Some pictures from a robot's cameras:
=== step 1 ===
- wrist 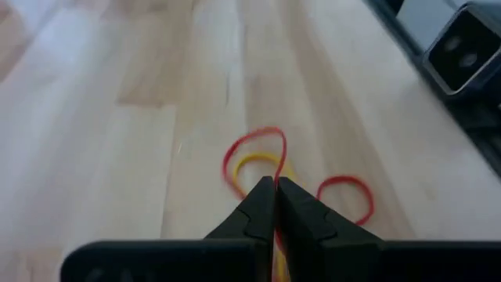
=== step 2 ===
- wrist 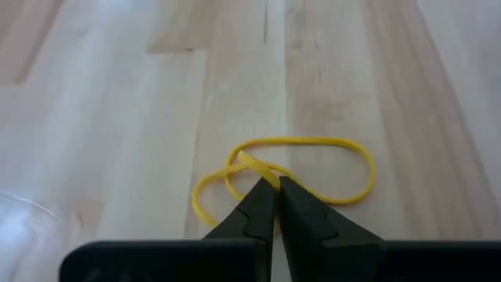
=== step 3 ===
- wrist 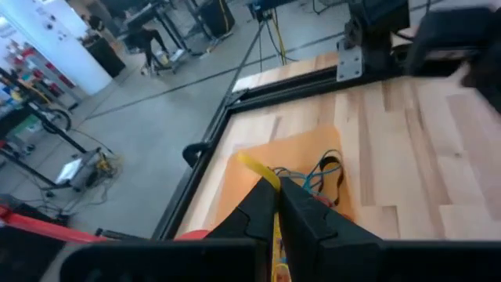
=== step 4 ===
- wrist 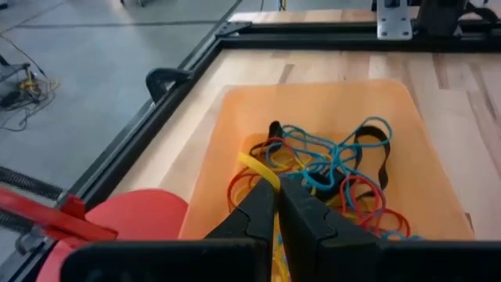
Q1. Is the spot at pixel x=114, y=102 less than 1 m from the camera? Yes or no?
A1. No

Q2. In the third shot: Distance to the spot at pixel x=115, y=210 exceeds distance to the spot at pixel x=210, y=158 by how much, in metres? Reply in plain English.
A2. 1.681 m farther.

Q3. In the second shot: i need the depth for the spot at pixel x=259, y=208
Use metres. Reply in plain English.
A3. I'd estimate 0.075 m.

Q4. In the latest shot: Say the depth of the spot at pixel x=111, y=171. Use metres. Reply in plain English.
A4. Estimated at 0.302 m.

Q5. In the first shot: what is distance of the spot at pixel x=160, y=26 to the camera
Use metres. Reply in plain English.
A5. About 0.234 m from the camera.

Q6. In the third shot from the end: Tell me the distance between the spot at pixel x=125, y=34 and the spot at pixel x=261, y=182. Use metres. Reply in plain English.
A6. The distance is about 0.112 m.

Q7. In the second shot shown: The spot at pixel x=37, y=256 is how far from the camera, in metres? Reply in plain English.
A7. The camera is 0.101 m from the spot at pixel x=37, y=256.

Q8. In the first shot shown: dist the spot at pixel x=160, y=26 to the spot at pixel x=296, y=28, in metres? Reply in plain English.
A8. Somewhere around 0.128 m.

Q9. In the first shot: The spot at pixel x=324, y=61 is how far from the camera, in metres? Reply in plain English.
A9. The depth is 0.207 m.

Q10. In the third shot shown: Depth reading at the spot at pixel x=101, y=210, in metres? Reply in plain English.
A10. It's roughly 2.358 m from the lens.

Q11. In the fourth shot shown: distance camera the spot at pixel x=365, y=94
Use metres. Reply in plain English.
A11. I'd estimate 0.277 m.

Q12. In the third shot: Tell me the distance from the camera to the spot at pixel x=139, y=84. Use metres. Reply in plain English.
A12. I'd estimate 4.763 m.

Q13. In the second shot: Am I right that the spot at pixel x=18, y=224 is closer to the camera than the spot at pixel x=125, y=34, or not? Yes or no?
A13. Yes

